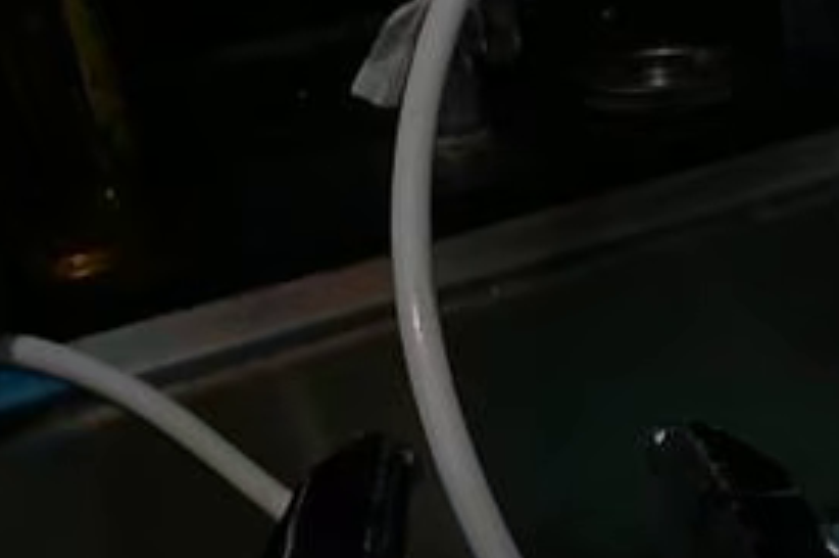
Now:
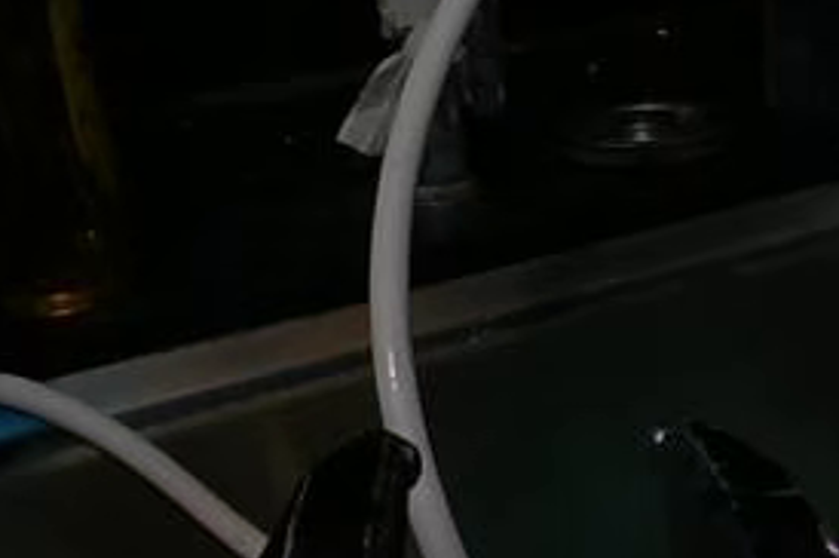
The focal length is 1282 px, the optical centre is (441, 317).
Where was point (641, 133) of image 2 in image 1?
[658, 78]
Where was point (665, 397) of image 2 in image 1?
[687, 346]
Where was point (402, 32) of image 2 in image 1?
out of view
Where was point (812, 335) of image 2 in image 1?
[835, 278]
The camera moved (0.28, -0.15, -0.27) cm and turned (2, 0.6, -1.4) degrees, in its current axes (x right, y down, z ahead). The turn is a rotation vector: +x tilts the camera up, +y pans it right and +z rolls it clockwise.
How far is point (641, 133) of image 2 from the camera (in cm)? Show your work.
Match in image 1: (658, 78)
Lens distortion: small
With the camera's turn undone = (658, 78) rotated by (-2, -0.6, 1.4) degrees = (648, 130)
Parallax in x = 648 − 641 = 7 px, too small to triangulate
Depth by eye ≈ 56.6 cm
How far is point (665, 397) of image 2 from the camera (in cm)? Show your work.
Match in image 1: (687, 346)
Lens distortion: small
With the camera's turn undone = (687, 346) rotated by (-2, -0.6, 1.4) degrees = (672, 397)
Parallax in x = 672 − 665 = 7 px, too small to triangulate
Depth by eye ≈ 50.5 cm
